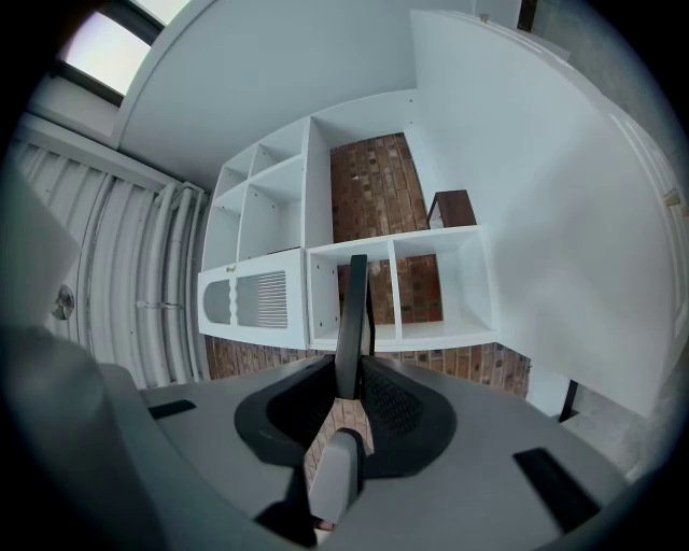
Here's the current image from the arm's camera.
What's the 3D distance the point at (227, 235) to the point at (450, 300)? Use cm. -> The point at (227, 235) and the point at (450, 300) sit about 115.6 centimeters from each other.
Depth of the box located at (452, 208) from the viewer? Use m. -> The box located at (452, 208) sits 0.389 meters from the camera.
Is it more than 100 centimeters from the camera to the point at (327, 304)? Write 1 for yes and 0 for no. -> 0
